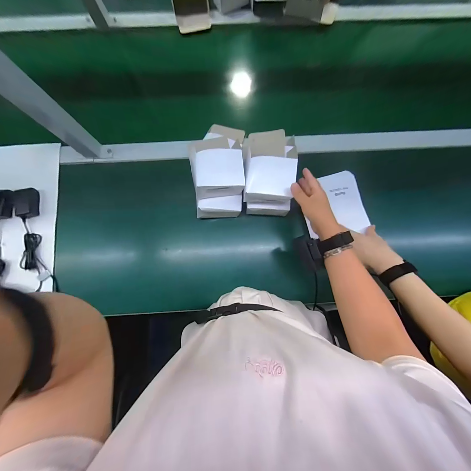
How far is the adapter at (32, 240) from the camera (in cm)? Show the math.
Edge pixels: (25, 188), (34, 270)
Physical size ≈ 20.7 cm
Size in the image = √((34 - 25)² + (270 - 188)²) = 82 px
Focal length ≈ 200 px
Depth = focal length × physical size / size in the image = 200 × 20.7 / 82 = 50.5 cm
